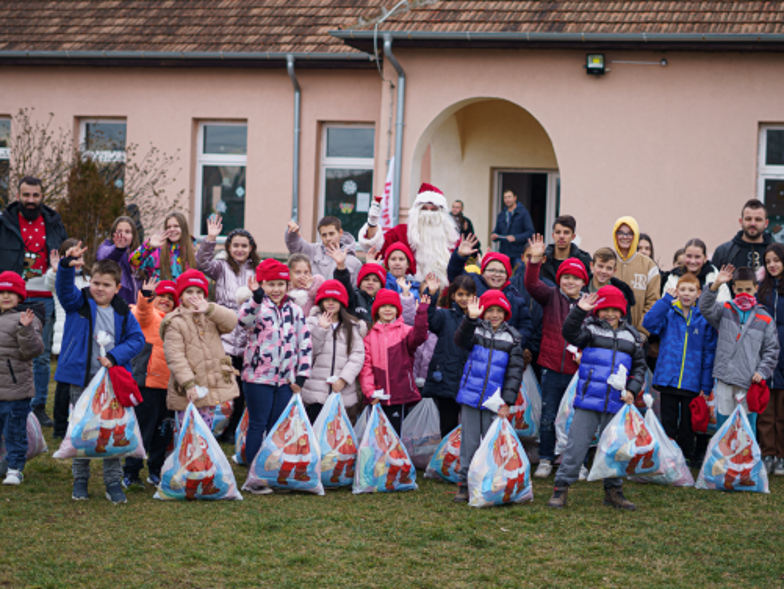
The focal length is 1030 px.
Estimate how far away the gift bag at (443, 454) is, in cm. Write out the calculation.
Endpoints: (460, 424), (451, 482)
Actual size ≈ 38.2 cm
Apparent size = √((460 - 451)² + (482 - 424)²) = 59 px
Distance = focal length · actual size / apparent size = 1030 · 38.2 / 59 = 666.9 cm
